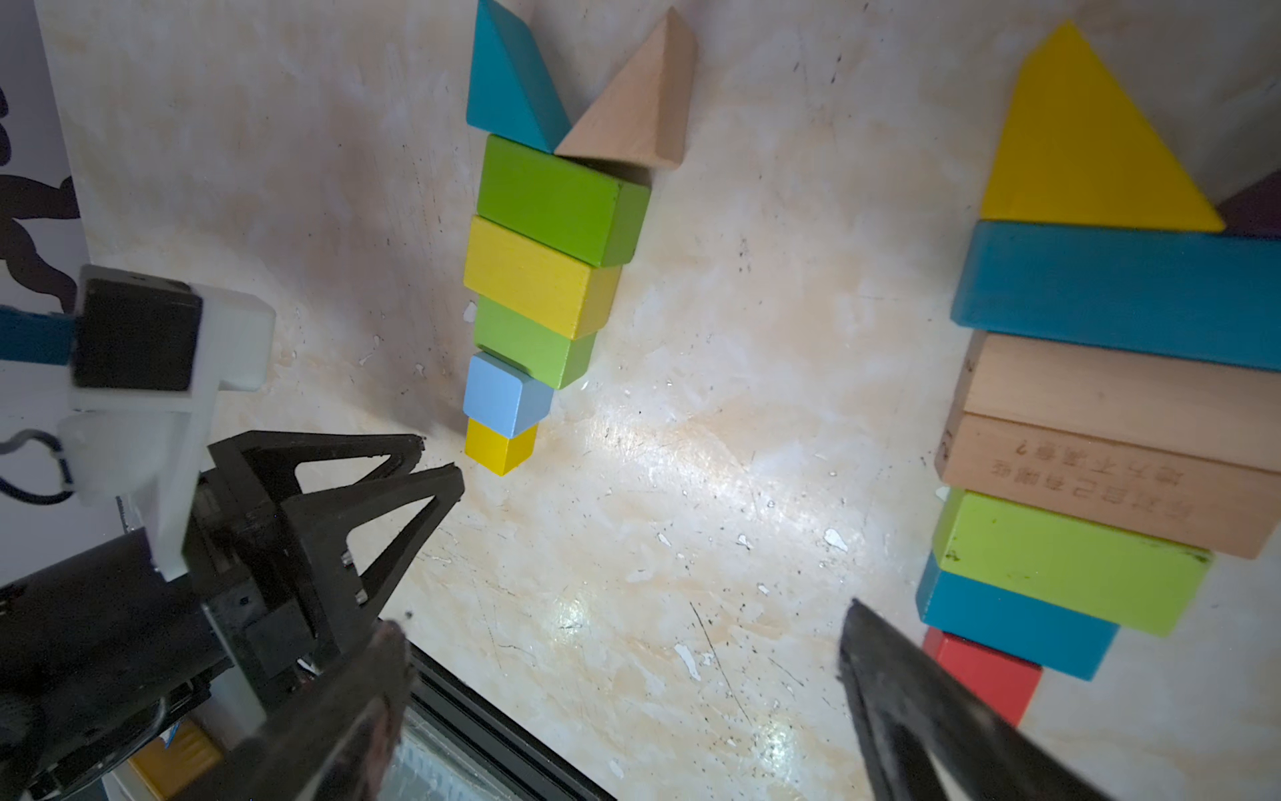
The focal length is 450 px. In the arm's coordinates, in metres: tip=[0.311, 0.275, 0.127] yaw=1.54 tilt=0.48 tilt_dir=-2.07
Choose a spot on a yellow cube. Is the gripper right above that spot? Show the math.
Yellow cube: pixel (500, 452)
Going straight down, the gripper lands at: (740, 449)
Gap right in the picture ≈ -0.109 m
Gap up in the picture ≈ -0.010 m
Picture right, in the arm's axes = (cos(yaw), sin(yaw)) = (cos(1.54), sin(1.54)) = (0.031, 1.000)
Picture up, in the arm's axes = (-sin(yaw), cos(yaw)) = (-1.000, 0.031)
Move = gap right · picture right + gap up · picture up = -0.109 · (0.031, 1.000) + (-0.010) · (-1.000, 0.031) = (0.007, -0.109) m
New position = tip + move = (0.311, 0.275) + (0.007, -0.109) = (0.318, 0.166) m
Length of the move = √(0.007² + (-0.109)²) = 0.109 m
Lined up (within 0.02 m)? 0.109 ≥ 0.02, so no
